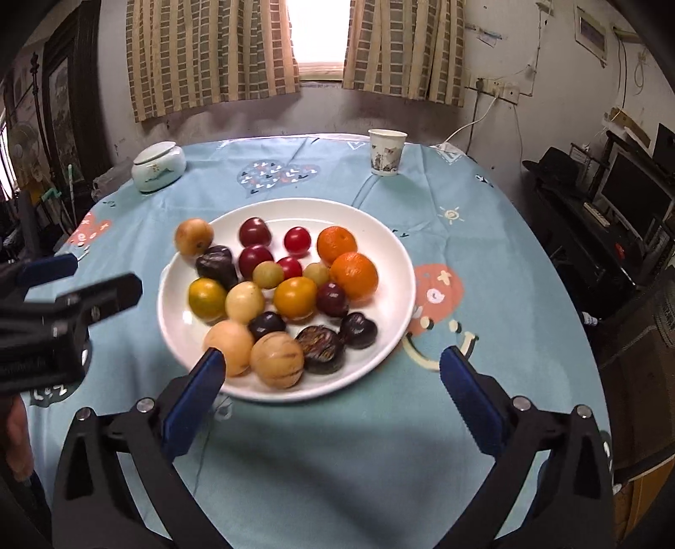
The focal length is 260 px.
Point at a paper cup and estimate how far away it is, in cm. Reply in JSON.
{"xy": [386, 152], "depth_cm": 42.6}
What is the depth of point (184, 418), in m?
0.067
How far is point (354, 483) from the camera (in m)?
0.141
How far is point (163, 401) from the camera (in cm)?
6.6
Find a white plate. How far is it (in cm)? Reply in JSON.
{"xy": [295, 205], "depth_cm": 32.8}
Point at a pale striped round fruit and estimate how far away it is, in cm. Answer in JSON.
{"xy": [276, 359], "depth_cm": 16.6}
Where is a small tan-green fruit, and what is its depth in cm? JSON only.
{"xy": [267, 275], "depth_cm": 22.6}
